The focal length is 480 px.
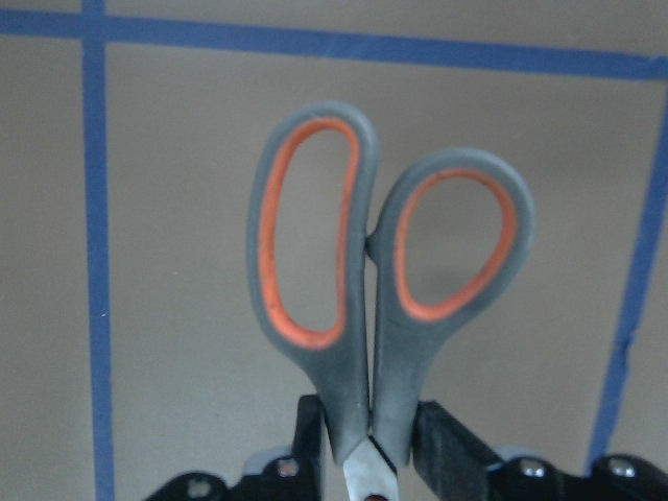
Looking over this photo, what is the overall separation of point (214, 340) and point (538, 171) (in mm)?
162

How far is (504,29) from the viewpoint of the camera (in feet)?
0.634

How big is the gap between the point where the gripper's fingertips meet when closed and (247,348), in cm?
8.5

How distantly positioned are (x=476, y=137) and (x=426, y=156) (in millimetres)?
28

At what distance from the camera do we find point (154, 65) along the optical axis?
0.201 metres

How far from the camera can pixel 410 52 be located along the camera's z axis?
0.644 ft

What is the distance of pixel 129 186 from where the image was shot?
0.697 feet

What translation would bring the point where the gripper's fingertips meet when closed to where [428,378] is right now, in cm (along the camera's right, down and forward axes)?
(3.1, 0.1, 6.5)

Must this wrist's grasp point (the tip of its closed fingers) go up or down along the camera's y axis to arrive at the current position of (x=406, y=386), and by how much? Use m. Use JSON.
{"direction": "up", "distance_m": 0.018}

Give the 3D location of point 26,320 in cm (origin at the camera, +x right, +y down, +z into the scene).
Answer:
(-14.6, 3.3, 22.9)

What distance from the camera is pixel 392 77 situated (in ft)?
0.652

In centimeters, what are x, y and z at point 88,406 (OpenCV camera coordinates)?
(-12.1, 7.6, 23.7)

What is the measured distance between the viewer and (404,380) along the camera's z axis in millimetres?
141

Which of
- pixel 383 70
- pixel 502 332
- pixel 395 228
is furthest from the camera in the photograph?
pixel 502 332

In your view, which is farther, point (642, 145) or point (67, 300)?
point (67, 300)

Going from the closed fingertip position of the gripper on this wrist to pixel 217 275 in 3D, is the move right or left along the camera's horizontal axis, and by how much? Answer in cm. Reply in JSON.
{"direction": "left", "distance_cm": 6.5}

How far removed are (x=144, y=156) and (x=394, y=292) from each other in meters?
0.132

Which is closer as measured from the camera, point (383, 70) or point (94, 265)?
point (383, 70)

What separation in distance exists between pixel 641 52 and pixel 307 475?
0.658ft

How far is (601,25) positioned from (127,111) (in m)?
0.197

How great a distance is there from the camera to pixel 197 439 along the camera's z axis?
0.238 meters

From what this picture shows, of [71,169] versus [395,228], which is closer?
[395,228]

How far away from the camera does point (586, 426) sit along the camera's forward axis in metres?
0.227

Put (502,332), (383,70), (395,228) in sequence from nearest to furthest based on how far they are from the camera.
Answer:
(395,228) → (383,70) → (502,332)

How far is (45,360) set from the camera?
233 millimetres

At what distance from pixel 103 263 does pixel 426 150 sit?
152mm

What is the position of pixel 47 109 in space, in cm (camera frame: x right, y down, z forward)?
(-12.3, -6.1, 20.7)
